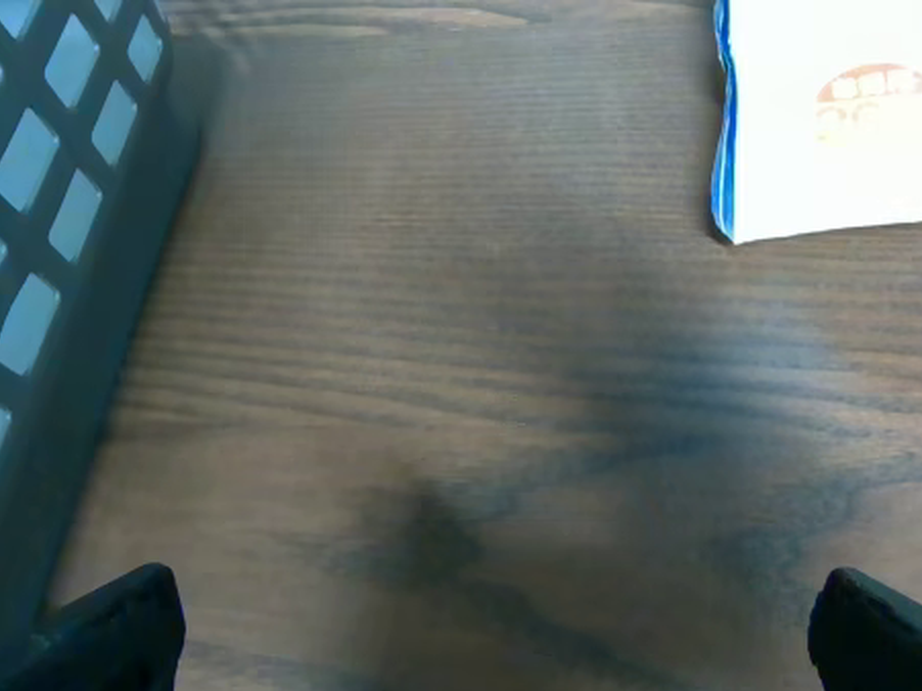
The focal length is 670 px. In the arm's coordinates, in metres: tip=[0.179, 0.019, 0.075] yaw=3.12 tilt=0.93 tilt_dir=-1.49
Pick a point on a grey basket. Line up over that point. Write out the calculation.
Grey basket: at (17, 142)
Spot straight below the gripper: (530, 648)
Error right in the image ≈ -0.118 m
Error up in the image ≈ 0.108 m
Image right, in the arm's axes = (cos(yaw), sin(yaw)) = (cos(3.12), sin(3.12)) = (-1.000, 0.022)
Image up, in the arm's axes = (-sin(yaw), cos(yaw)) = (-0.022, -1.000)
Move = error right · image right + error up · image up = -0.118 · (-1.000, 0.022) + 0.108 · (-0.022, -1.000) = (0.116, -0.111) m
Target = tip + move = (0.179, 0.019) + (0.116, -0.111) = (0.295, -0.092) m
Length of the move = √(0.116² + (-0.111)²) = 0.161 m
Lined up already (within 0.02 m)? 0.161 ≥ 0.02, so no
